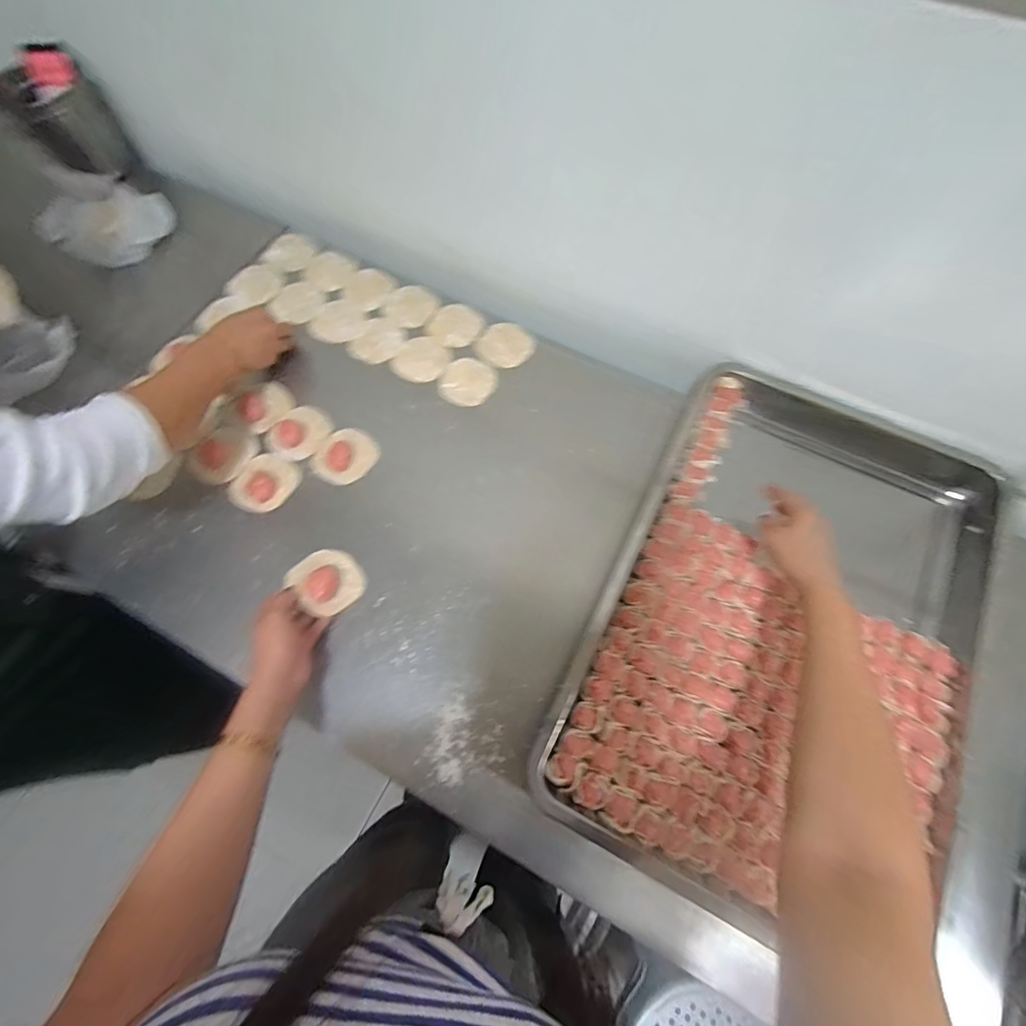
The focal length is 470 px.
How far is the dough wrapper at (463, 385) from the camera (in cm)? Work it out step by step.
Edges: (437, 382), (498, 382)
Physical span ≈ 8.9 cm
Apparent span = 498 - 437 = 61 px
Distance from the camera = focal length * physical span / apparent span = 470 * 8.9 / 61 = 68.6 cm
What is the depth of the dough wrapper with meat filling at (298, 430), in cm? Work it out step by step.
Edges: (317, 409), (280, 455)
Physical span ≈ 8.3 cm
Apparent span = sqrt((317 - 280)^2 + (455 - 409)^2) = 59 px
Distance from the camera = focal length * physical span / apparent span = 470 * 8.3 / 59 = 66.1 cm
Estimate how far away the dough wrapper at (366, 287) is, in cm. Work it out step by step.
Edges: (380, 270), (354, 305)
Physical span ≈ 7.0 cm
Apparent span = sqrt((380 - 354)^2 + (305 - 270)^2) = 44 px
Distance from the camera = focal length * physical span / apparent span = 470 * 7.0 / 44 = 74.8 cm
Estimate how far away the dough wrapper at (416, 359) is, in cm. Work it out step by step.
Edges: (433, 339), (404, 380)
Physical span ≈ 7.5 cm
Apparent span = sqrt((433 - 404)^2 + (380 - 339)^2) = 50 px
Distance from the camera = focal length * physical span / apparent span = 470 * 7.5 / 50 = 70.5 cm
